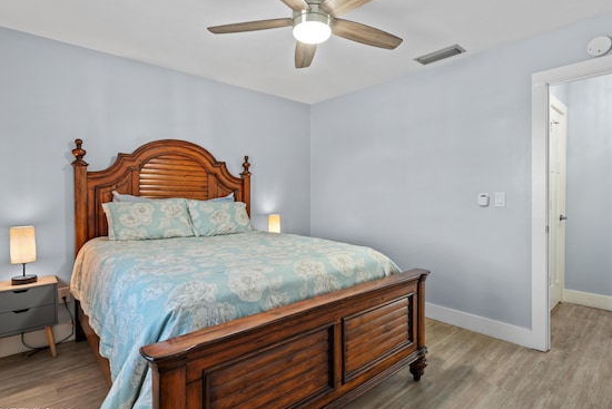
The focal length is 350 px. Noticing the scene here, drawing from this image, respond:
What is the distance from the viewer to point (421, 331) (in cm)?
231

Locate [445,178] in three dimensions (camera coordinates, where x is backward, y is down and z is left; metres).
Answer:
(-3.34, -0.25, -1.35)

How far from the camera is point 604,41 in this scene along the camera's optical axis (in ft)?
7.75

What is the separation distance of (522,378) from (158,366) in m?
2.31

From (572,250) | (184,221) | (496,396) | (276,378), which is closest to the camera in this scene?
(276,378)

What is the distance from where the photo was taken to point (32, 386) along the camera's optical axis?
2299mm

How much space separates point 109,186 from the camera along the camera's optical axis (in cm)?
320

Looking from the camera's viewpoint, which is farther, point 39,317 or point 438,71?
point 438,71

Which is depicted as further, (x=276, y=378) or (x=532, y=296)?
(x=532, y=296)

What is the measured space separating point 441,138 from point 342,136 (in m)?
1.37

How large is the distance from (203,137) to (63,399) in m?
2.60

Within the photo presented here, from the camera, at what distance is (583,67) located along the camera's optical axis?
2.46 meters

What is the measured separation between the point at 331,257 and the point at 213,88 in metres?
2.74

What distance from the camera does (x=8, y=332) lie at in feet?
8.10

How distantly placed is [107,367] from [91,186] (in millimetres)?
1771

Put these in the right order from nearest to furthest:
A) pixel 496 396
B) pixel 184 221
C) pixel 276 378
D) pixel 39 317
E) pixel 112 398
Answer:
pixel 112 398 → pixel 276 378 → pixel 496 396 → pixel 39 317 → pixel 184 221

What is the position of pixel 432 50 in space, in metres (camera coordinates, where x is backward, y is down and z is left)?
(-3.03, -1.36, -1.12)

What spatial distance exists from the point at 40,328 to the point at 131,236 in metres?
0.87

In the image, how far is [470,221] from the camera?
317cm

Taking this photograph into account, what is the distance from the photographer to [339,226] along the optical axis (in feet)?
14.7

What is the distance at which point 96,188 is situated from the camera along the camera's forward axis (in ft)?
10.3

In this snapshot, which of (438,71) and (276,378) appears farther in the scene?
(438,71)

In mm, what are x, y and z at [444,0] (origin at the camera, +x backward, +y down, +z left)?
(-2241, -1338, -910)
